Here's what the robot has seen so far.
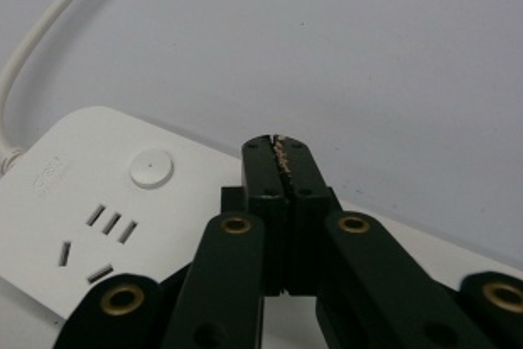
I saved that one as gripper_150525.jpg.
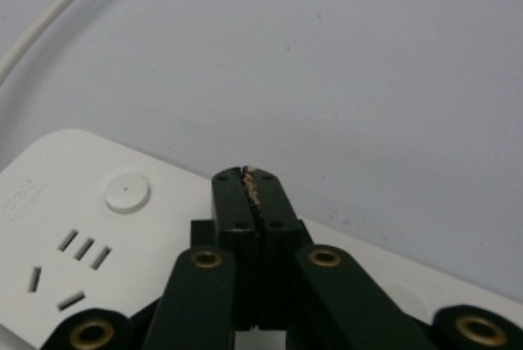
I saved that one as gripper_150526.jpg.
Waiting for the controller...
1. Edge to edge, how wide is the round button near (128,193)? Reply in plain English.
I'd estimate 0.5 in.
